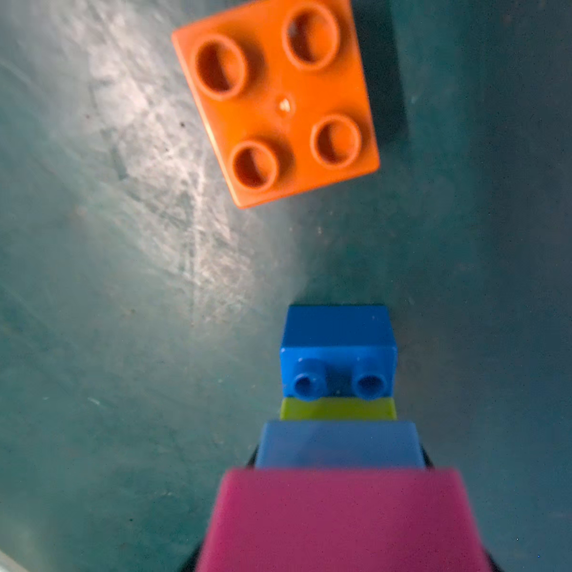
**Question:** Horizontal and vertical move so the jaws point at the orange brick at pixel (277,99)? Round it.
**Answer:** For the TCP to aim directly at the orange brick at pixel (277,99), the required in-plane correction is 0.02 m left and 0.09 m up.

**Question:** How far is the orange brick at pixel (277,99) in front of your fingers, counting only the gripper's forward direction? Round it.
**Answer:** The approach-axis offset between the TCP and the orange brick at pixel (277,99) is 0.01 m.

